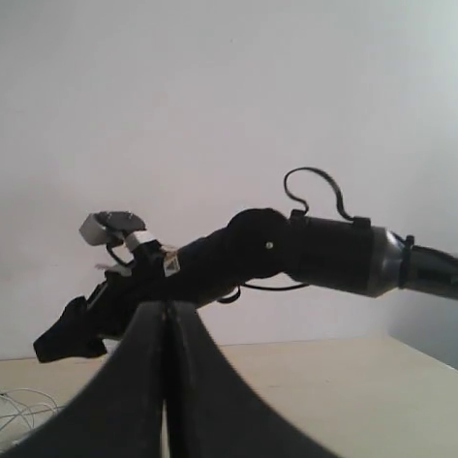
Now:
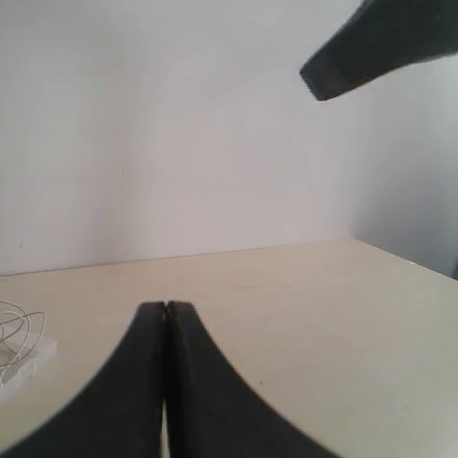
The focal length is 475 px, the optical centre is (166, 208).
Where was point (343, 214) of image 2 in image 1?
[378, 311]
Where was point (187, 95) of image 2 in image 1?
[222, 192]
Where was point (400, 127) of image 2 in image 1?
[435, 226]
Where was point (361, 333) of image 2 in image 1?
[397, 447]
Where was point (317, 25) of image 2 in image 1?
[349, 131]
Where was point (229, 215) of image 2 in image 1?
[261, 307]
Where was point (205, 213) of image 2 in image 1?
[237, 305]
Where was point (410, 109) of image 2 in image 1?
[444, 209]
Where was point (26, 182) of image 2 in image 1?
[67, 269]
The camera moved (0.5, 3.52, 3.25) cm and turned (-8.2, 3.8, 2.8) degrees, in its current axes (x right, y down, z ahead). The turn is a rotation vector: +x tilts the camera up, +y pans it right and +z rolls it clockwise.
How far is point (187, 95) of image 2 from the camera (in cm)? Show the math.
In image 1: (222, 192)
Lens distortion: small
With the camera's turn undone = (222, 192) rotated by (8.2, -3.8, -2.8) degrees = (188, 121)
Parallax in y = 121 - 95 = 26 px
Pixels from centre = 121 - 208 = -87 px
Depth = (focal length * move down - pixels from centre * move ahead) / parallax = (475 * 3.52 - (-87) * 3.25) / 26 = (1672 - (-282.75)) / 26 = 1954.75 / 26 = 75.2 cm
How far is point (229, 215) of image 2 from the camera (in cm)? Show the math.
In image 1: (261, 307)
Lens distortion: small
With the camera's turn undone = (261, 307) rotated by (8.2, -3.8, -2.8) degrees = (230, 233)
Parallax in y = 233 - 215 = 18 px
Pixels from centre = 233 - 208 = 25 px
Depth = (focal length * move down - pixels from centre * move ahead) / parallax = (475 * 3.52 - 25 * 3.25) / 18 = (1672 - 81.25) / 18 = 1590.75 / 18 = 88.4 cm
